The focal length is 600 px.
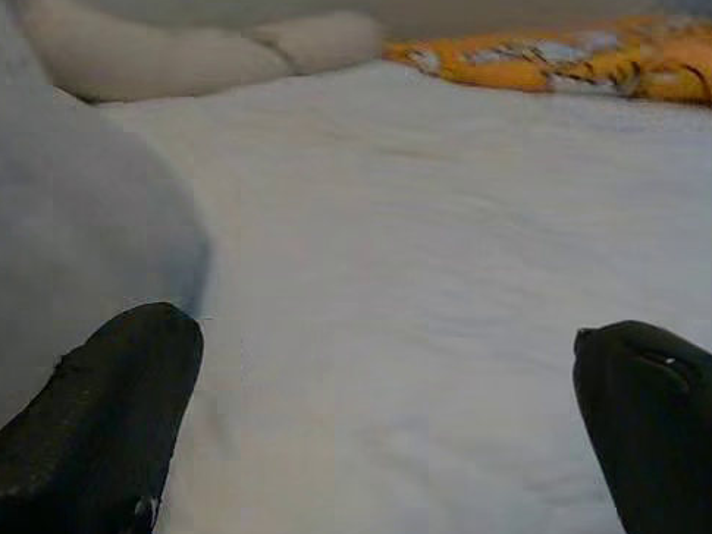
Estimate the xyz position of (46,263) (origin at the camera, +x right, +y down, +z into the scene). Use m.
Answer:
(-0.161, -0.002, 0.308)

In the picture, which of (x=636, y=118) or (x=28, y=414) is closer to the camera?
(x=28, y=414)

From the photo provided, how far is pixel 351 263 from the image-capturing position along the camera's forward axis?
597 millimetres

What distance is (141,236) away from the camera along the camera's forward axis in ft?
1.281

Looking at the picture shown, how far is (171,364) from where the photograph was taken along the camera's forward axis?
3.54 inches

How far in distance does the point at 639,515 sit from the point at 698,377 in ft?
0.070

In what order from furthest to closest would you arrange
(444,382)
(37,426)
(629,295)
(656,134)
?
(656,134)
(629,295)
(444,382)
(37,426)

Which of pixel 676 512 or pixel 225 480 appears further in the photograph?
pixel 225 480

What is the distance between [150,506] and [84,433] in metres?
0.020

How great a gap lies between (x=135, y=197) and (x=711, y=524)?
1.339ft

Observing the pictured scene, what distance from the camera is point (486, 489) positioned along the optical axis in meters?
0.369

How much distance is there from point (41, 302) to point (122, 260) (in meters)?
0.062

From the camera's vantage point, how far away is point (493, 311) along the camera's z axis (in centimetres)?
51.5

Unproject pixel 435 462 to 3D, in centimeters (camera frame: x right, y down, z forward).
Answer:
(5.0, 12.5, 38.0)

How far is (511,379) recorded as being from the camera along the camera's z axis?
0.441 meters

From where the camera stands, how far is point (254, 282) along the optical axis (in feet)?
1.866

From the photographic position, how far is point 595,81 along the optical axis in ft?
3.464

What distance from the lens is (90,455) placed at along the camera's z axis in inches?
2.47

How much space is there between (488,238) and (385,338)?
0.202 meters

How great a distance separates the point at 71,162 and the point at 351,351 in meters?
0.241

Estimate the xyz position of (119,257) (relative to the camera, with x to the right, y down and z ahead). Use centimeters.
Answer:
(-13.9, -0.6, 35.0)

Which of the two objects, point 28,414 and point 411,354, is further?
point 411,354

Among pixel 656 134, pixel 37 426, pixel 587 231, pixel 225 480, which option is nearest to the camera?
pixel 37 426
